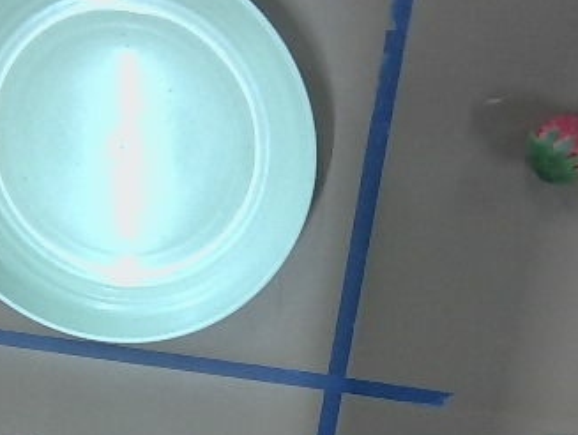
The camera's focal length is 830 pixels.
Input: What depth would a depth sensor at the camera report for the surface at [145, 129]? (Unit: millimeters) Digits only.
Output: 409
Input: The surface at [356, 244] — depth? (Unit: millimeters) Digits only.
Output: 430
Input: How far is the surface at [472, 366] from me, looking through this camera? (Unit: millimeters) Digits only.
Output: 448
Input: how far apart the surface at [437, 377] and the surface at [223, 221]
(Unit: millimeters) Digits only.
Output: 145
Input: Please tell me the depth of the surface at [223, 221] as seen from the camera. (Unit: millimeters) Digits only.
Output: 419
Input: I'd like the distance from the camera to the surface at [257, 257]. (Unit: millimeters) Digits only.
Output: 414
